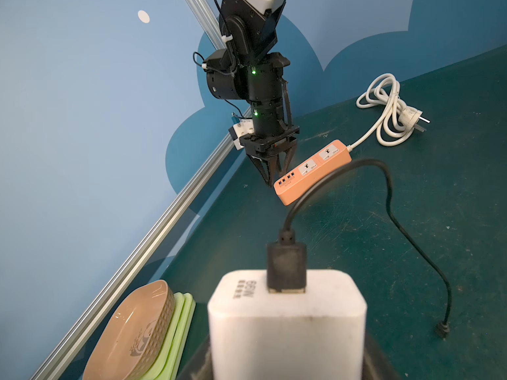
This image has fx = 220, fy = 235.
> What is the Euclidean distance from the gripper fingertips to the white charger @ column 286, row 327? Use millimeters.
37
